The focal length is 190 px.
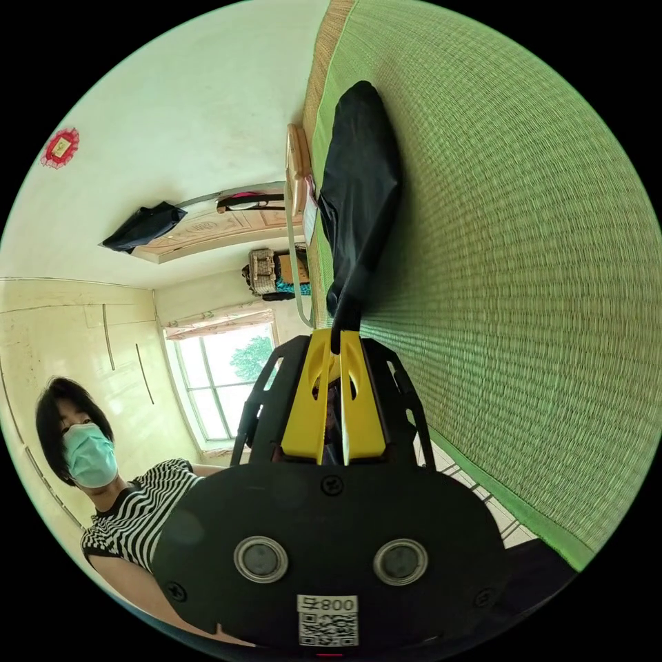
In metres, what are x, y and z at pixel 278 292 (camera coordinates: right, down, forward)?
(-0.827, -0.662, 2.695)

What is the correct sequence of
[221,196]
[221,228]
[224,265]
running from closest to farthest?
[221,196] < [221,228] < [224,265]

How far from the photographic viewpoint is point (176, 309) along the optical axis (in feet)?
9.016

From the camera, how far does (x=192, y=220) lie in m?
1.215

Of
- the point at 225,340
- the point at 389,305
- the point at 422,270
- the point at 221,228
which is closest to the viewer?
the point at 422,270

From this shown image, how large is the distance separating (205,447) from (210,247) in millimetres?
4237

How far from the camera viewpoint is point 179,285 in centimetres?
266.0

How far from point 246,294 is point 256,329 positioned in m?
0.641

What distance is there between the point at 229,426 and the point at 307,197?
452.0 cm

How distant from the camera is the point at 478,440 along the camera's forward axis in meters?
0.123

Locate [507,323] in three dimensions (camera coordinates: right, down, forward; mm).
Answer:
(115, -10, 99)

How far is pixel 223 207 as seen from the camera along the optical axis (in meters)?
1.062

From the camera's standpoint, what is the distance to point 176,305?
2.729 m

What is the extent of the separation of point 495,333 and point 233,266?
10.507 ft

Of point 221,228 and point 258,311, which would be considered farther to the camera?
point 258,311

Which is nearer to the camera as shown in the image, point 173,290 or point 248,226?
point 248,226

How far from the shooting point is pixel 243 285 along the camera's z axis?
9.404 feet

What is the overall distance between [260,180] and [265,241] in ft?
3.613

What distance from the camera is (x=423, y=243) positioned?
169 mm

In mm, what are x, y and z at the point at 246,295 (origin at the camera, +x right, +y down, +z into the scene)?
(-1444, -686, 2919)

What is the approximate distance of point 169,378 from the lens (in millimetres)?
2901

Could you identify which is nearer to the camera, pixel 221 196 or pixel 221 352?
pixel 221 196

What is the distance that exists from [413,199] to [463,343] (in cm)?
15.4
